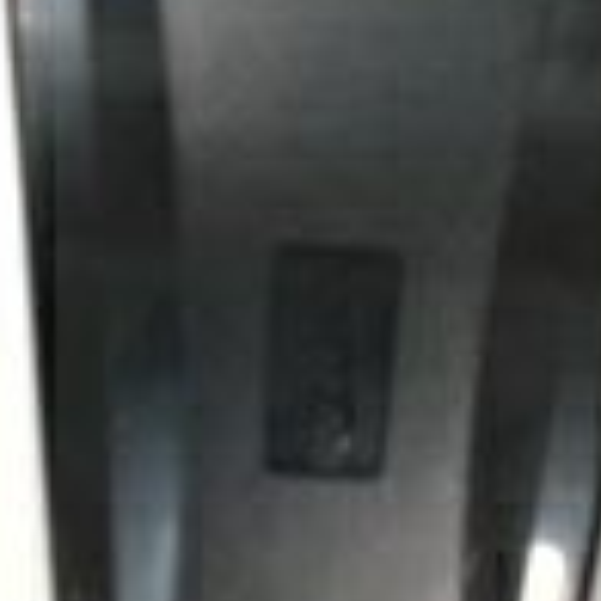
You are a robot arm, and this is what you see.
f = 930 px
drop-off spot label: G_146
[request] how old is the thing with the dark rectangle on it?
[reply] can't tell from a photo
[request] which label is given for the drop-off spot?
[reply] it's G_146
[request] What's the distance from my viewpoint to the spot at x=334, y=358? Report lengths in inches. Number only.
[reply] 2.8
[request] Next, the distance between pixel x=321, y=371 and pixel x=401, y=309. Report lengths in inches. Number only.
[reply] 0.3
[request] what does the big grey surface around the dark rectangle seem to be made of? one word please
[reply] metal
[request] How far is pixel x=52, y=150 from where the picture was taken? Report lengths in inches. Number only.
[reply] 2.7
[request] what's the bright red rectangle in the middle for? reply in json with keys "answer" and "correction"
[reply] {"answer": null, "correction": "the rectangle in the middle is dark grey or black, not bright red, and its purpose isn't clear"}
